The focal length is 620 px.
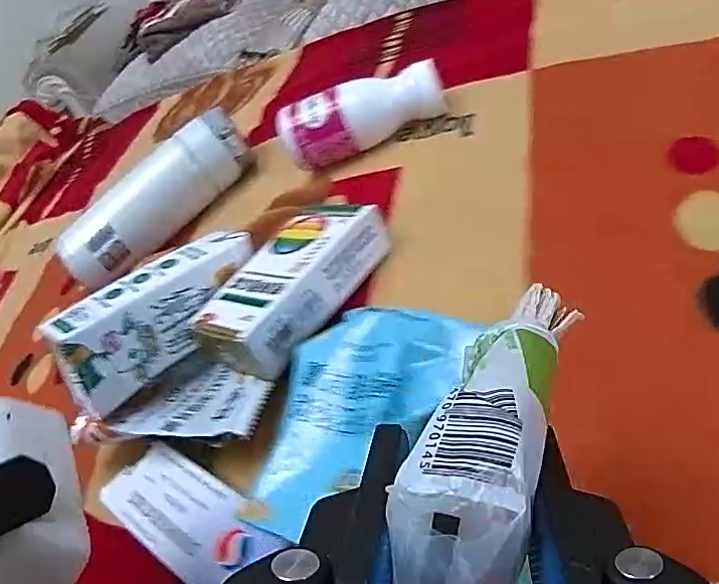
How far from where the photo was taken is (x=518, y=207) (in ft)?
1.010

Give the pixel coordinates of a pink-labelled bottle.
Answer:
(356, 114)

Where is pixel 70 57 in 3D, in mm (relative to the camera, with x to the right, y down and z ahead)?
(-905, -701, 1662)

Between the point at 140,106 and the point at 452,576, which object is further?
the point at 140,106

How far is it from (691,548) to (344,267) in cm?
20.9

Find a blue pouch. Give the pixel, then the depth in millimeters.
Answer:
[356,390], 247 millimeters

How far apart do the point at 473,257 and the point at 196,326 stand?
142 millimetres

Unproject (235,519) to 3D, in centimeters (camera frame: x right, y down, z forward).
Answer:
(-5.2, 9.2, 23.9)

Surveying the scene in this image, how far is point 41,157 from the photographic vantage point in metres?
0.863

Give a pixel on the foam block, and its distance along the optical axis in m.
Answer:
[38, 565], 0.155 m

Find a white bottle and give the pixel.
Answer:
(145, 204)

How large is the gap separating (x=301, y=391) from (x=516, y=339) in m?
0.155

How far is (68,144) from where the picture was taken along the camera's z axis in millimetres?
869

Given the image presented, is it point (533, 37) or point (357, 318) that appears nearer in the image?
point (357, 318)

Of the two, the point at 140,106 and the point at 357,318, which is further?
the point at 140,106

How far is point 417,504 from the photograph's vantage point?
8.3cm

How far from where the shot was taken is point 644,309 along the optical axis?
23.0 cm

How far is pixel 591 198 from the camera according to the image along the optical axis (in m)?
0.285

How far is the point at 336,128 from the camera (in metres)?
0.398

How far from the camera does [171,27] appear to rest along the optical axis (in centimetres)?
148.0

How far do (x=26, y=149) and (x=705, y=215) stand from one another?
0.941m

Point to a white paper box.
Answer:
(190, 506)
